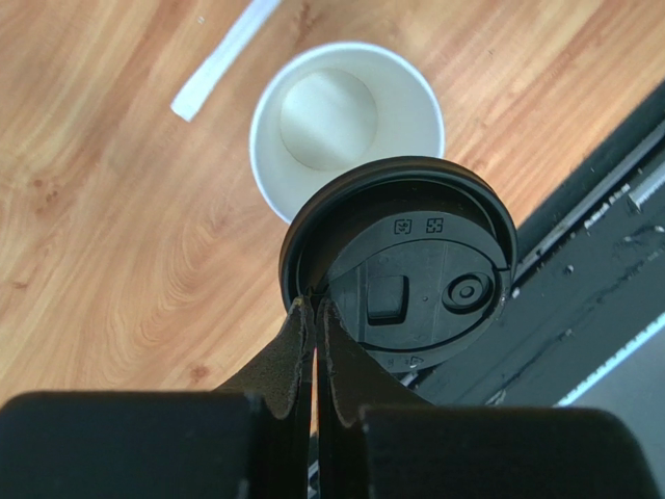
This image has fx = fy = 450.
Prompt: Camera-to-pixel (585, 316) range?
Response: Around 14.5 inches.

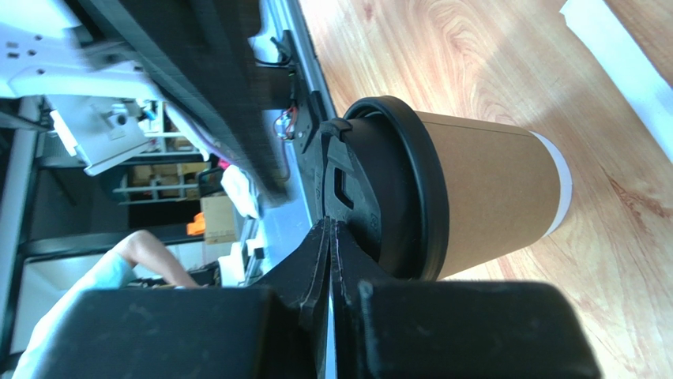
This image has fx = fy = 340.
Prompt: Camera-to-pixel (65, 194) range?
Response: Around 155.0 inches.

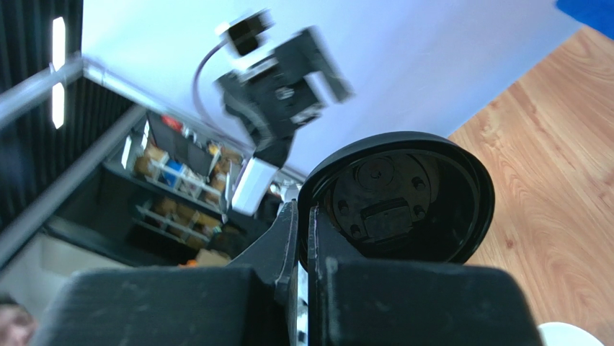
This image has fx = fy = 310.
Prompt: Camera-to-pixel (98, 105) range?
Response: Around 142.6 inches.

